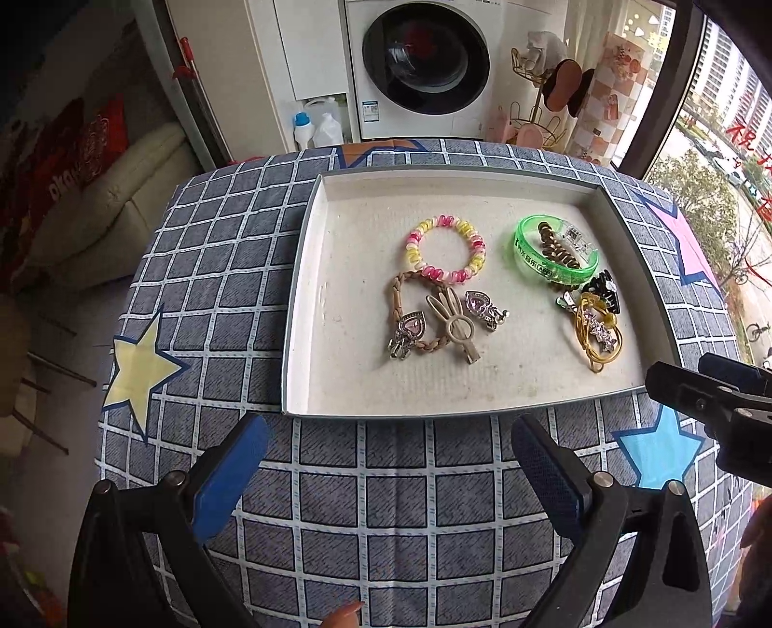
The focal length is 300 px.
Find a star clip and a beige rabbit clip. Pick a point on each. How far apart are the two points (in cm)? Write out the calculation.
Star clip: pixel (596, 334), depth ≈ 18.9 cm
Beige rabbit clip: pixel (454, 324), depth ≈ 19.9 cm
Offset across the image ≈ 11.5 cm
Depth offset = 19.9 − 18.9 = 1.0 cm
Straight-line distance = √(offset across the image² + depth offset²) = √(11.5² + 1.0²) = 11.5 cm
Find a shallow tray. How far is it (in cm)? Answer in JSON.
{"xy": [309, 271], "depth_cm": 21.6}
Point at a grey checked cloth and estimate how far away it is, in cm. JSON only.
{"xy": [386, 507], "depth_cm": 16.1}
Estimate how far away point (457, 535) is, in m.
0.150
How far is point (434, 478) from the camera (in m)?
0.167
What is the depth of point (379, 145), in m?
0.304
